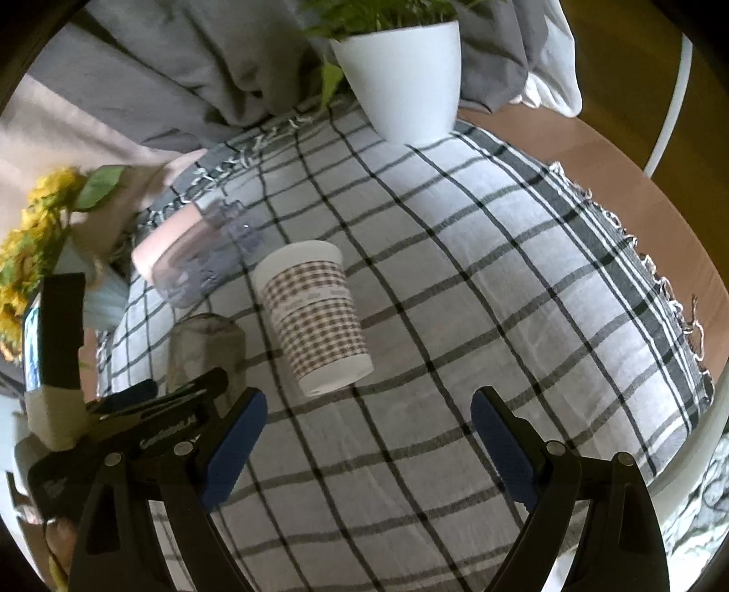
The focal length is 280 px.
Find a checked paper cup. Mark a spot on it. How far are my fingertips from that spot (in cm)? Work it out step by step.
Where the fingertips would meet: at (370, 392), depth ≈ 12.9 cm
Checked paper cup: at (305, 294), depth ≈ 17.6 cm
Forward = object depth - fingertip depth = 17.6 - 12.9 = 4.7 cm
Right of the fingertips ≈ -4.1 cm
Down from the fingertips ≈ -4.9 cm
Total distance = sqrt(forward^2 + right^2 + down^2) = sqrt(4.7^2 + (-4.1)^2 + (-4.9)^2) = 7.9 cm
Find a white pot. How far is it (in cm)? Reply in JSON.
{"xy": [403, 74], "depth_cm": 19.1}
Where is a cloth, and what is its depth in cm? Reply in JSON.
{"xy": [487, 272], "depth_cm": 20.9}
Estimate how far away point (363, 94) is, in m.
0.235
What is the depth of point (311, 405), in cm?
20.8
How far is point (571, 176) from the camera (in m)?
0.221
